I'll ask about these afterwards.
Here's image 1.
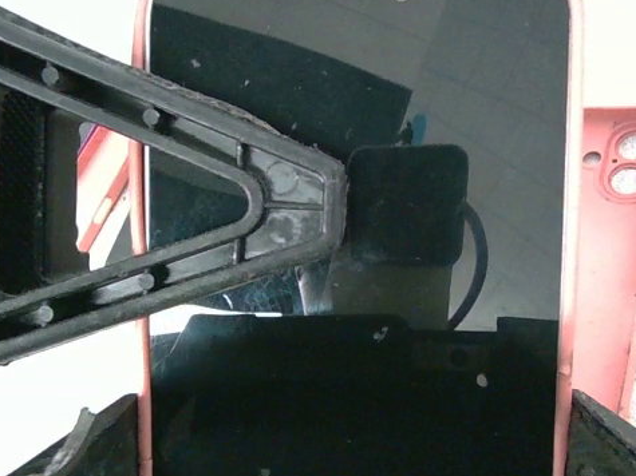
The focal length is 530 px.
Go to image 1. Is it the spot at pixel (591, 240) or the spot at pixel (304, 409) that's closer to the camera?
The spot at pixel (304, 409)
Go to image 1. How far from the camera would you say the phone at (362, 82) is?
~87 mm
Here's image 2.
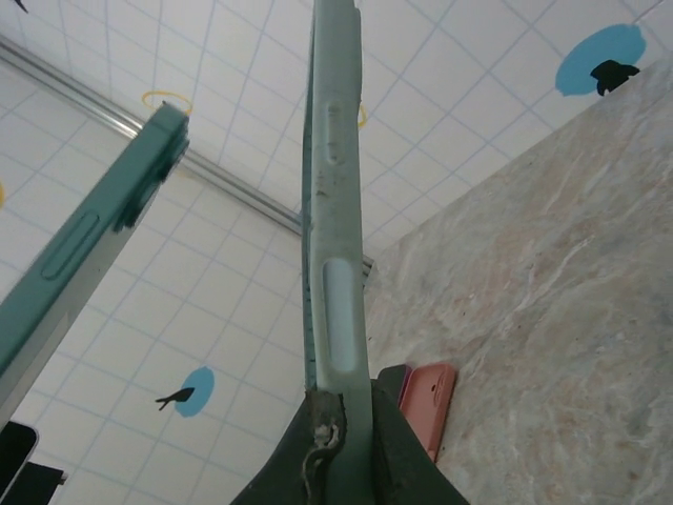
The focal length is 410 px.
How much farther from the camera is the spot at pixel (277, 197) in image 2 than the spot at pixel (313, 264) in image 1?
754 mm
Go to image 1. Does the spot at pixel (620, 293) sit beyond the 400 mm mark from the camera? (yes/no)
No
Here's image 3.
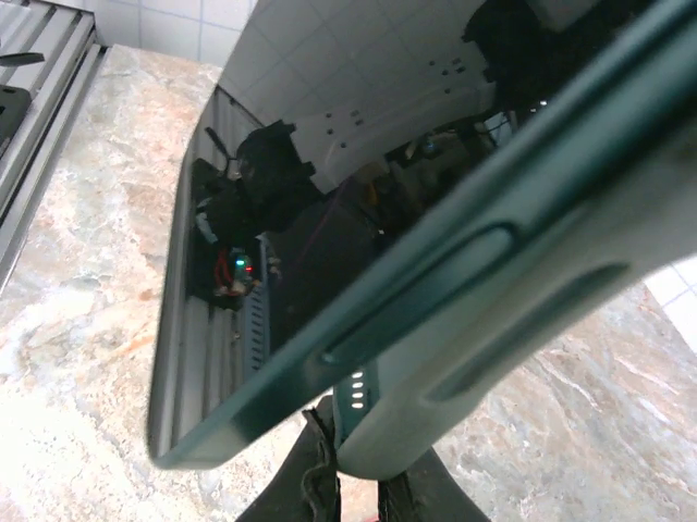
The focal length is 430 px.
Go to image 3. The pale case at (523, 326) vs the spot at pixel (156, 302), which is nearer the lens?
The pale case at (523, 326)
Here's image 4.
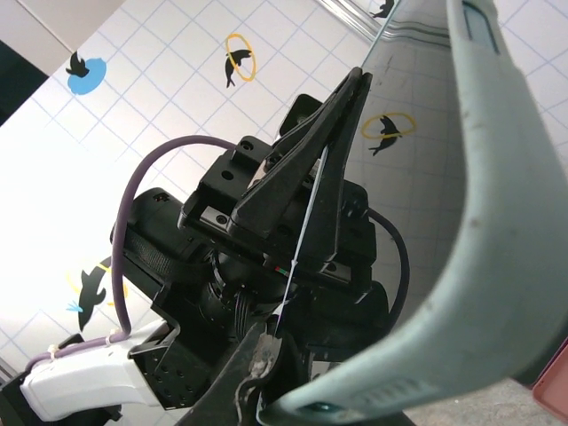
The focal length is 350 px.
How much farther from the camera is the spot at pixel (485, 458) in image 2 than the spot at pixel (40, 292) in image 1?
248 mm
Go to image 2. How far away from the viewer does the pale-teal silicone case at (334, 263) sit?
~82 mm
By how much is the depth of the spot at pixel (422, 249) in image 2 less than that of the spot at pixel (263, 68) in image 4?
101 mm
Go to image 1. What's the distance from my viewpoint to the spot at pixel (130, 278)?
~82 mm
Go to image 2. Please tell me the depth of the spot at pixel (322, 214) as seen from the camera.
~85 mm
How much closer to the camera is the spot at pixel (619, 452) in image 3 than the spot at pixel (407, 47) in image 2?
120 mm
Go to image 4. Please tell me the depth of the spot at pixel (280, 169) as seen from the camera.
~152 mm
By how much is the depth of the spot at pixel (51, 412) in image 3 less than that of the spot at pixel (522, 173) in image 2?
248 mm
